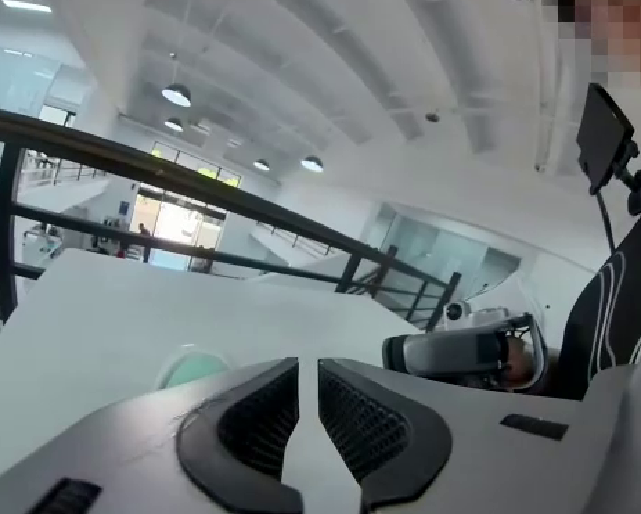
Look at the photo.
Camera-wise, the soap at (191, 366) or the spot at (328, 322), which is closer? The soap at (191, 366).
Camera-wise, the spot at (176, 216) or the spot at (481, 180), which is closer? The spot at (481, 180).
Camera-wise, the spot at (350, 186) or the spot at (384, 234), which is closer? The spot at (350, 186).
